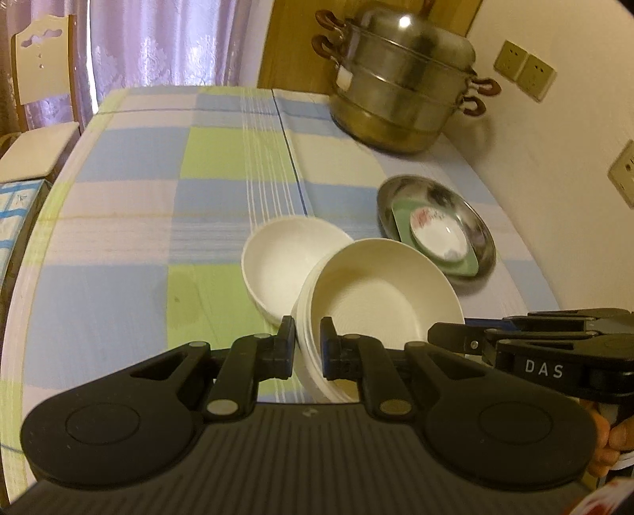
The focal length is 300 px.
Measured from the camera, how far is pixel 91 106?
1.14m

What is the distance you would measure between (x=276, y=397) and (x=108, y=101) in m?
0.66

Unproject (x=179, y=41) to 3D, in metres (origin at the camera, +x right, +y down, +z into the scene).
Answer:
(-0.645, -1.047, 1.094)

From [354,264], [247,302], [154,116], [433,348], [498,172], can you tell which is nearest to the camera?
[433,348]

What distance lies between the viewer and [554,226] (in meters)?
0.44

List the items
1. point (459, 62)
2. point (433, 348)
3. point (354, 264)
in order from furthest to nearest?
point (459, 62)
point (354, 264)
point (433, 348)

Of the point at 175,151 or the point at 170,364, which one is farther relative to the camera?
the point at 175,151

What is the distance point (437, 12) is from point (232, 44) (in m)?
1.03

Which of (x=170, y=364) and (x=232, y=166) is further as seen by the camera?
(x=232, y=166)

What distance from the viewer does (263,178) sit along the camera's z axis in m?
0.43

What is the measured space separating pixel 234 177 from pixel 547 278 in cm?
62.2

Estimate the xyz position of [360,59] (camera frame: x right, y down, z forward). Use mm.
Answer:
(93, -343, 443)

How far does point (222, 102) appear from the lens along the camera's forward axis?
55.2cm

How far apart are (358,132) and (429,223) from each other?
23.4cm

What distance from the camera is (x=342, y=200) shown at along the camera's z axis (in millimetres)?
441

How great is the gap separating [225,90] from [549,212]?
0.75 metres

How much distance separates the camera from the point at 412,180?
46.0cm

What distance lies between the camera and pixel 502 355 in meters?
0.12

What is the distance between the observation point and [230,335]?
0.28 metres

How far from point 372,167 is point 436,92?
7.53 inches

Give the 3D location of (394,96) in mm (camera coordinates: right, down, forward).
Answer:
(153, -274, 461)

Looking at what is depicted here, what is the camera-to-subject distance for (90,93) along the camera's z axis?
109.2cm
